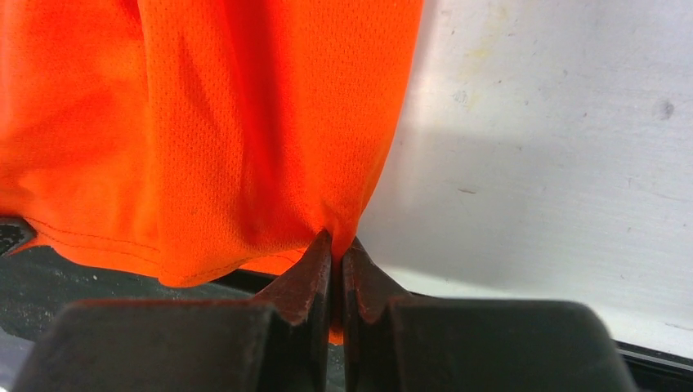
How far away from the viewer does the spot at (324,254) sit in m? 0.113 metres
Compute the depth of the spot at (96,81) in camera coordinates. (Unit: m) 0.130 metres
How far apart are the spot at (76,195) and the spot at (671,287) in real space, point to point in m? 0.236 metres
